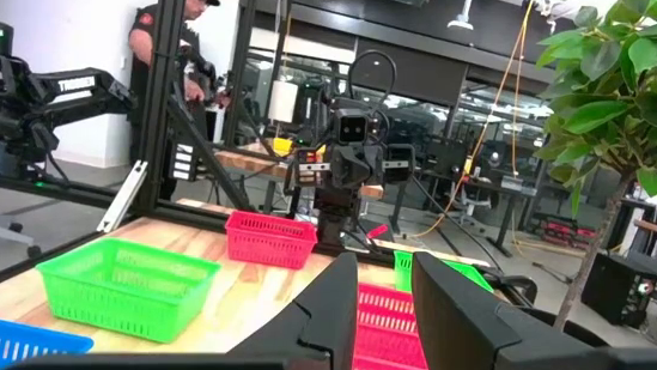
### sideways + vertical offset from gripper axis to the blue basket @ (12, 341)
(Unit: cm)
27.2 centimeters left, 14.1 centimeters down.

### Along the tool's pointing axis, how far past the tip is the blue basket @ (12, 341) in cm?
14.5 centimeters.

